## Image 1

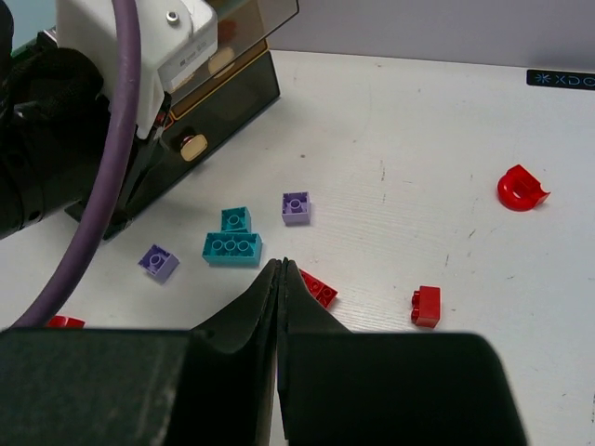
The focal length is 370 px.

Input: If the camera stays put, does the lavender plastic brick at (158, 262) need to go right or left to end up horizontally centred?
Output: right
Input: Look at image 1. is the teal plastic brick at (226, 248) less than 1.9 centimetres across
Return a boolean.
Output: false
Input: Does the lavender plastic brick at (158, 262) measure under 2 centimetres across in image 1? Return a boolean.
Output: false
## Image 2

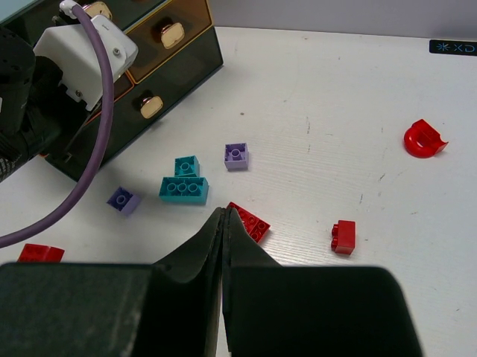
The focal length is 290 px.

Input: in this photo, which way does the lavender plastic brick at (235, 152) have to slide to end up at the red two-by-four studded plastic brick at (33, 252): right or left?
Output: left
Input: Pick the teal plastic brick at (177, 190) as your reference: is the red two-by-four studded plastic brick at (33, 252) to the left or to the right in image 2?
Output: left
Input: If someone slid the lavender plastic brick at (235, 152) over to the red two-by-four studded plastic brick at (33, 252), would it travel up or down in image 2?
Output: down
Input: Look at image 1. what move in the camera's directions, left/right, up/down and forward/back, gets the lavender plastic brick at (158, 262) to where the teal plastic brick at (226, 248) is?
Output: right: 8.1 centimetres, up: 1.7 centimetres, back: 0.5 centimetres
